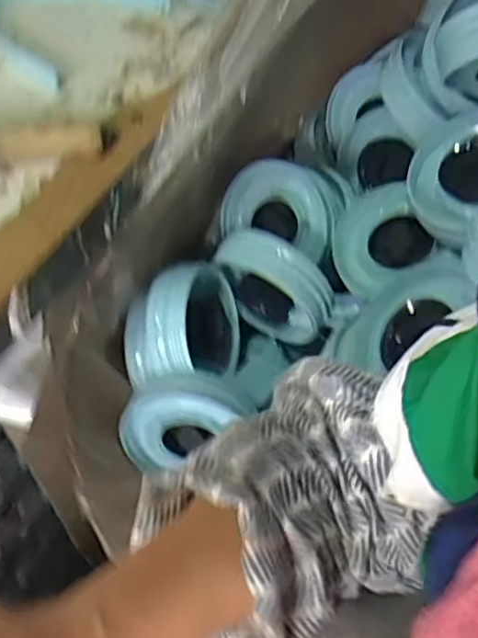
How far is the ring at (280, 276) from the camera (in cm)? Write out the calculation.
Edges: (218, 246), (326, 323)
Real size ~ 13.8 cm
Apparent size = sqrt((326 - 218)**2 + (323 - 246)**2) = 133 px
Focal length ~ 630 px
Distance from the camera = focal length * real size / apparent size = 630 * 13.8 / 133 = 65.4 cm
